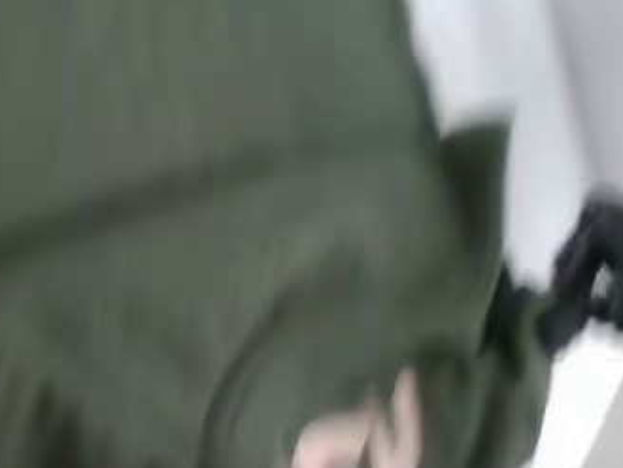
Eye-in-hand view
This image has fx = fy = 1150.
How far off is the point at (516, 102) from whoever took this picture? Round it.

75 cm.

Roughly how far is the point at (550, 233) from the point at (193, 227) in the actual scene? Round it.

45 cm.

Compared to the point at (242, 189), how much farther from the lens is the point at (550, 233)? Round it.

38 cm.

